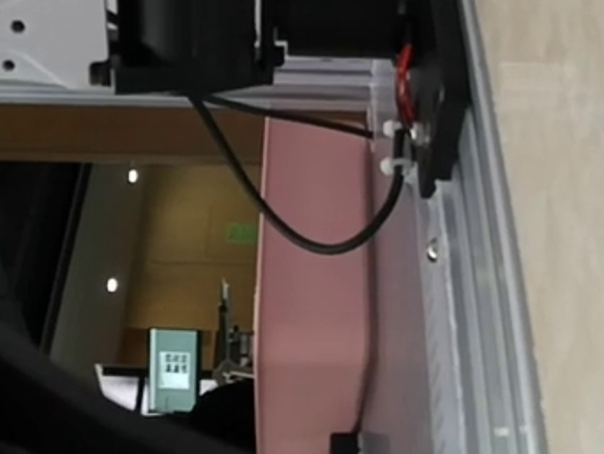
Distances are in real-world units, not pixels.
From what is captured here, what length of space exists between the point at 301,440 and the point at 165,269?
443.4 cm

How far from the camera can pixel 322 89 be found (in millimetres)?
717

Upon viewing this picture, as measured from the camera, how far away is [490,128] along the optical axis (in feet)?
0.946

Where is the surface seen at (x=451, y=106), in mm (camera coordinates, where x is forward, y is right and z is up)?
(327, 55, 44)

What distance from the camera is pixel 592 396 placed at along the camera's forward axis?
18.1cm

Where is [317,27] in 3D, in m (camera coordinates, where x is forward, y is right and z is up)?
(0.391, 0.007, 0.088)

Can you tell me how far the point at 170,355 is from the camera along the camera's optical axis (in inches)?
161.41

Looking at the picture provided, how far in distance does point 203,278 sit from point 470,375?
4.854 meters

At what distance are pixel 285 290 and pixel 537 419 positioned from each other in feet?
1.471

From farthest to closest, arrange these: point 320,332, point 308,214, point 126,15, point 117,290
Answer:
point 117,290 → point 308,214 → point 320,332 → point 126,15

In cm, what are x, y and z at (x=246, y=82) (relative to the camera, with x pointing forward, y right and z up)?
(39.4, -2.5, 6.4)

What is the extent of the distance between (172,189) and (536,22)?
16.221ft

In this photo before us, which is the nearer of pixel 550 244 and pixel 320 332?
pixel 550 244

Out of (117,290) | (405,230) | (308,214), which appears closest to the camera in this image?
(405,230)

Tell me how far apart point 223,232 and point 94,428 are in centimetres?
500.0

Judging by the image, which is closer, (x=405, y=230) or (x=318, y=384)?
(x=405, y=230)

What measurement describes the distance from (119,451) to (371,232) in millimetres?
368

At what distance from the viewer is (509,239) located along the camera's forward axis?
0.841 ft

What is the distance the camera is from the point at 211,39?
0.373 meters

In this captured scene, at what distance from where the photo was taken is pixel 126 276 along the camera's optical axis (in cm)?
512.5

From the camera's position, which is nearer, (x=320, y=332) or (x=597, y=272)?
(x=597, y=272)

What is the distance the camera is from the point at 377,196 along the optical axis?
68.0cm

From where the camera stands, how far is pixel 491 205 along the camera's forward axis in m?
0.280
